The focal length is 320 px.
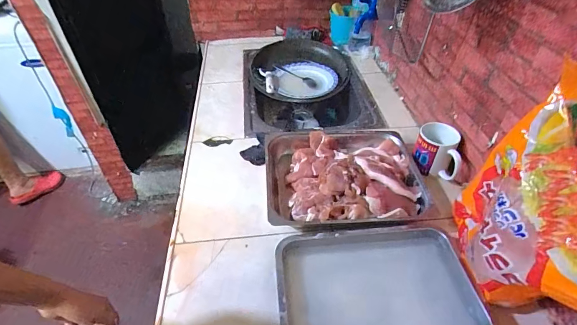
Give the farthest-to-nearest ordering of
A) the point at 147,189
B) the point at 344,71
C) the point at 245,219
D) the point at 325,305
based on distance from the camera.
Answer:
the point at 147,189 > the point at 344,71 > the point at 245,219 > the point at 325,305

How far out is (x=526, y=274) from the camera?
0.402m

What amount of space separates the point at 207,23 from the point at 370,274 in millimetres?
1046

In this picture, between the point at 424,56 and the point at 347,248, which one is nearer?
the point at 347,248

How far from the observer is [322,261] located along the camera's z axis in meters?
0.556

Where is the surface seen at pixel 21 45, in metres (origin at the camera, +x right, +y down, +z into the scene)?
(-1.086, -0.475, 1.323)

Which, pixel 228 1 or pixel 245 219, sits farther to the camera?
pixel 228 1

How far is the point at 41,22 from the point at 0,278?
1.018m

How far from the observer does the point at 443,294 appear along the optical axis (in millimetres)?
512

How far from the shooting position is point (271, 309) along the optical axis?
1.678 feet

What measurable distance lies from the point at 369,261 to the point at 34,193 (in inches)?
75.22

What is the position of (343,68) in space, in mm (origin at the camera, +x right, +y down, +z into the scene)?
(194, -330, 1145)

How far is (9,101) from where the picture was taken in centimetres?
154.5

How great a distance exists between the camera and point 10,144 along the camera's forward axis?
170.3cm

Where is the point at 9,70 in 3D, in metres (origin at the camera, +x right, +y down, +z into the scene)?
(-1.209, -0.398, 1.409)

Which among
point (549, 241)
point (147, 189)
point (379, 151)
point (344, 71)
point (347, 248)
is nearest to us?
point (549, 241)

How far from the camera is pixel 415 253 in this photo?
559 millimetres

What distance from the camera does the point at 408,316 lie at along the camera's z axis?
1.647ft

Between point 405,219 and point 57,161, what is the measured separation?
195.3 centimetres

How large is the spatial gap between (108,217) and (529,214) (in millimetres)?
1842

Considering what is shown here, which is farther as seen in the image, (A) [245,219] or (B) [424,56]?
(B) [424,56]

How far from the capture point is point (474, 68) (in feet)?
2.137

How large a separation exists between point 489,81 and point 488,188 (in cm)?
21.9
